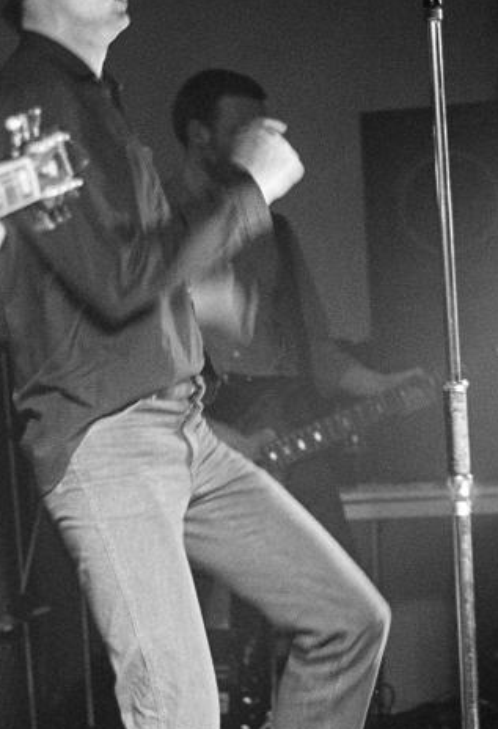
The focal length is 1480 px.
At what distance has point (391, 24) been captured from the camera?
17.7 feet

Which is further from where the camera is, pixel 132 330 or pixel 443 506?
pixel 443 506

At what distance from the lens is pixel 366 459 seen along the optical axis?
4.52 m

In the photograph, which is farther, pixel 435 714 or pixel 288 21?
pixel 288 21

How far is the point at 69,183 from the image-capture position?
223 cm

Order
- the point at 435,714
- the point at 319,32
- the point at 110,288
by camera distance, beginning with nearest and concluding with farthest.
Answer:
the point at 110,288 < the point at 435,714 < the point at 319,32

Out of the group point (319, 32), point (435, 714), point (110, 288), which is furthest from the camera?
point (319, 32)

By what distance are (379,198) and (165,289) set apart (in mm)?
2080

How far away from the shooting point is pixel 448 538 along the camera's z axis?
17.3 feet

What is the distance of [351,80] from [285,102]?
251 mm

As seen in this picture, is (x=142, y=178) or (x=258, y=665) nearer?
(x=142, y=178)

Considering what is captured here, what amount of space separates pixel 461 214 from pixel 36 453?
2.17 m

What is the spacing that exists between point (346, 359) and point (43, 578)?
1154 millimetres

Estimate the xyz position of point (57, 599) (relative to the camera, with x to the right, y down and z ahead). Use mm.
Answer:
(-615, 754, 4722)

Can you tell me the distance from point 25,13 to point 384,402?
2.03m

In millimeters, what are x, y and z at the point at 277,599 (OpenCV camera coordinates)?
(48, 398, 2487)

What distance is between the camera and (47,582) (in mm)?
4616

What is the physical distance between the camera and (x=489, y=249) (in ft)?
13.6

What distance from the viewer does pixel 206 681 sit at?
222 cm

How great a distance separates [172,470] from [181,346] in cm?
20

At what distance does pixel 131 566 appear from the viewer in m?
2.22

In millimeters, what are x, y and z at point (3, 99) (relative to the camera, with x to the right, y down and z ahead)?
(-384, -414, 2353)

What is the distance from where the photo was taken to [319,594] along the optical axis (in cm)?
249
